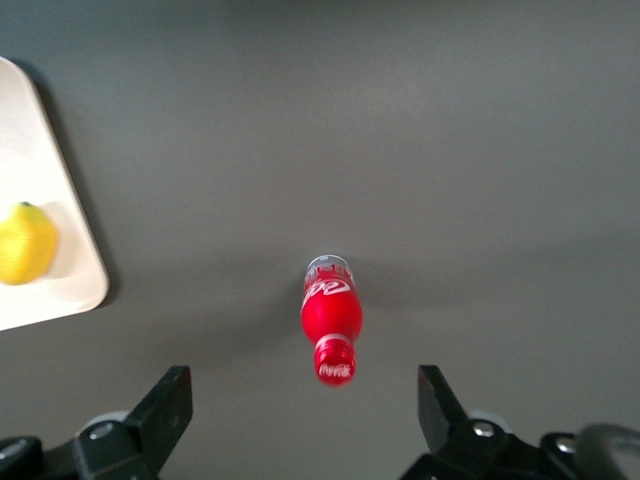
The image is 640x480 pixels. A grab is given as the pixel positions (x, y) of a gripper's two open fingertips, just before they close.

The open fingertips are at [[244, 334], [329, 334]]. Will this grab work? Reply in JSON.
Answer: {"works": false, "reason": "finger_hits_object"}

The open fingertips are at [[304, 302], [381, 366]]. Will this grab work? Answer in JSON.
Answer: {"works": true}

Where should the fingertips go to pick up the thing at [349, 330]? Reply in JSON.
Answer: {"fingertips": [[298, 336], [367, 328]]}

